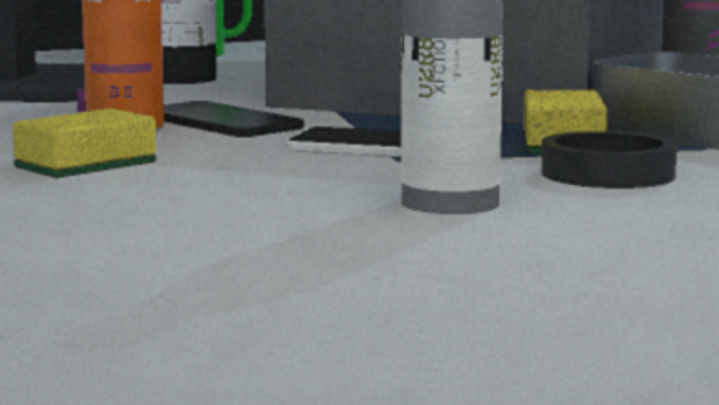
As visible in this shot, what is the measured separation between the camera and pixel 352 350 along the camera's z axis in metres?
0.694

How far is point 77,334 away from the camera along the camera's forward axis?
0.715 m

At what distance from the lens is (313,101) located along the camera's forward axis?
1376mm

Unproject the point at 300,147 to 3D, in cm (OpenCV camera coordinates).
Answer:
(-4.6, -4.3, 117.3)

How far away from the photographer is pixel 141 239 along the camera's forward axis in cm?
89.9

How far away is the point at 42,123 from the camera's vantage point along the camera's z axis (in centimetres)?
109.6

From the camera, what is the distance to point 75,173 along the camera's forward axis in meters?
1.084

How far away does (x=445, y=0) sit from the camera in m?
0.940

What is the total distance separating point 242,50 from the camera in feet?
6.028
